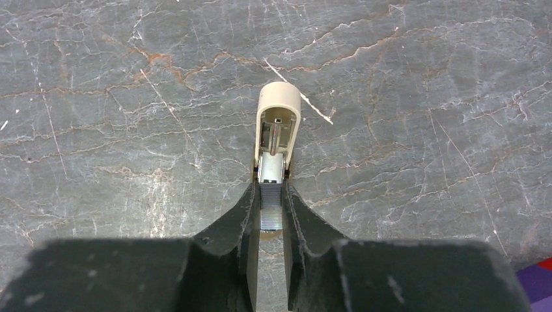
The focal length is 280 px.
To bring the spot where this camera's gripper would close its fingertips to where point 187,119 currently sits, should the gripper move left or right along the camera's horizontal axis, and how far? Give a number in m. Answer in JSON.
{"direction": "left", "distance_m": 0.061}

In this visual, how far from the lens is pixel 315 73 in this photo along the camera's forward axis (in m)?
0.206

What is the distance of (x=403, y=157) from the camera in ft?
0.685

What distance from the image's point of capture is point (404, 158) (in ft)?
0.685

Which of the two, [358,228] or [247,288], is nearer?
[247,288]

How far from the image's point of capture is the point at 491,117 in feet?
0.696

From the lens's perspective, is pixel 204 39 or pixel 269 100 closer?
pixel 269 100

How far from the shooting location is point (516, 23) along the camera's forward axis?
21.3 cm

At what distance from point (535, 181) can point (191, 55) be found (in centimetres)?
27.5

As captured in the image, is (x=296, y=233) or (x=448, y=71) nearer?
(x=296, y=233)

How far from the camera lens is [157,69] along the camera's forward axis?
0.201m

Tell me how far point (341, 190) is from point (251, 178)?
0.218ft

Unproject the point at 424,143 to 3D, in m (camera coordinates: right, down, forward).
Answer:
(0.112, -0.010, 0.210)

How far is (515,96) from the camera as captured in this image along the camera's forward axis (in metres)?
0.213

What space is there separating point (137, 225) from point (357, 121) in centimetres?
17.6

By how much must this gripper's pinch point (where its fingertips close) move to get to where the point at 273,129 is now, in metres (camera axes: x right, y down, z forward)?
(0.001, -0.032, 0.004)

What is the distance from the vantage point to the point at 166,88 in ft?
0.661

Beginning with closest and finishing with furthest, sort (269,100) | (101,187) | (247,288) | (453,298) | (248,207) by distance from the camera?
(453,298), (247,288), (248,207), (269,100), (101,187)

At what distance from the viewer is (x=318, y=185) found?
8.11 inches

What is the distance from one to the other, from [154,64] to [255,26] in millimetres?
78

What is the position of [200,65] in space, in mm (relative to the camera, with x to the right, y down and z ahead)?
(-54, -66, 203)

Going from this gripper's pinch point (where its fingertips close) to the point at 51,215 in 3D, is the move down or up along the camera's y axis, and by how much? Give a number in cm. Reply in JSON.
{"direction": "down", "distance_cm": 2.5}

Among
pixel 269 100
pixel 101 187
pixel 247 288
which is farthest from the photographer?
pixel 101 187

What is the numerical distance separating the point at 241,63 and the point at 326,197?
0.116 metres

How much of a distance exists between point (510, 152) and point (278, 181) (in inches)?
7.20

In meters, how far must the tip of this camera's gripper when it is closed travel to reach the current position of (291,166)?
0.045

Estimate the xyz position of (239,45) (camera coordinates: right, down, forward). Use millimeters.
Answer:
(-26, -81, 204)
